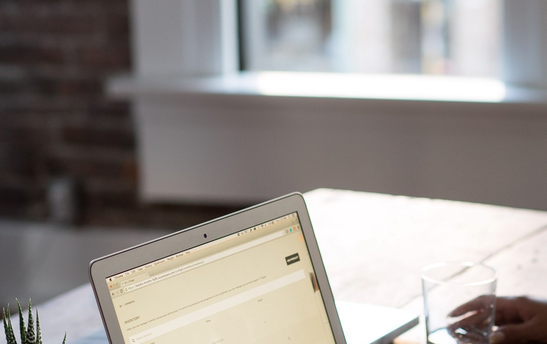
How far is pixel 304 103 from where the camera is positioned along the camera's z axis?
331 cm

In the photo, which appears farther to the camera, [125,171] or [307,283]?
[125,171]

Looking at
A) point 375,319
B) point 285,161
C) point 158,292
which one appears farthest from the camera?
point 285,161

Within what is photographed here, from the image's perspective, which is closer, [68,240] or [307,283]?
[307,283]

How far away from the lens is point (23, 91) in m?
3.72

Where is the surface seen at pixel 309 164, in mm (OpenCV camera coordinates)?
(101, -20, 3374)

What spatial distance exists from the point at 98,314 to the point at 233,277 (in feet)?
1.59

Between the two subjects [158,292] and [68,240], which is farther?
[68,240]

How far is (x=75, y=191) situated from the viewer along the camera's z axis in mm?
3715

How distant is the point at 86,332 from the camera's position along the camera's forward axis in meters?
1.60

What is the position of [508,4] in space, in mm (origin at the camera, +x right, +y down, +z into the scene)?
(614, -437, 3116)

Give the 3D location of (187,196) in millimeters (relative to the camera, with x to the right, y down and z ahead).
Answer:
(-253, 72, 3534)

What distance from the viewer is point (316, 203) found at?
225 cm

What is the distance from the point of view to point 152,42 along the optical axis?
137 inches

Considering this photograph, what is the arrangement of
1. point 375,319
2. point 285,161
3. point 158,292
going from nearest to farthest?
1. point 158,292
2. point 375,319
3. point 285,161

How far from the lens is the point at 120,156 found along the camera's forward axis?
3.65m

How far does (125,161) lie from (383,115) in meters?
0.85

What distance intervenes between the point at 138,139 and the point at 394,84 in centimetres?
80

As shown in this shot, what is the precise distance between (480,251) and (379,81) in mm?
1489

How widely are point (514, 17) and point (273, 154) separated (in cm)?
77

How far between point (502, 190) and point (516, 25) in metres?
0.44

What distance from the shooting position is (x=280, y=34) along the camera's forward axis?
3.50m

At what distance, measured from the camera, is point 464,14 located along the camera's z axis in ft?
10.9
